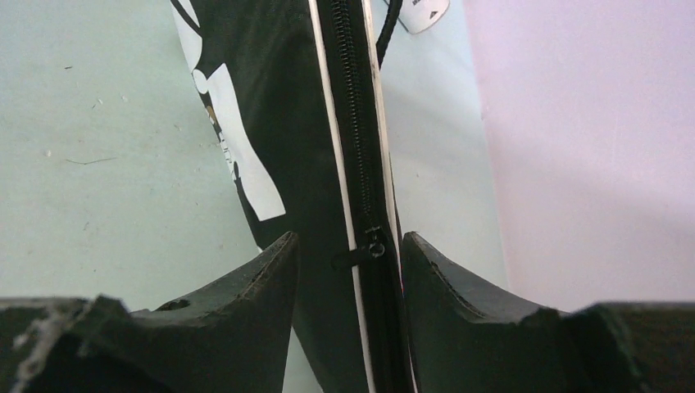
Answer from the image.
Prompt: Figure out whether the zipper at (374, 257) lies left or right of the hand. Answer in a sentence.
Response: From the hand's current position, the zipper at (374, 257) is to the right.

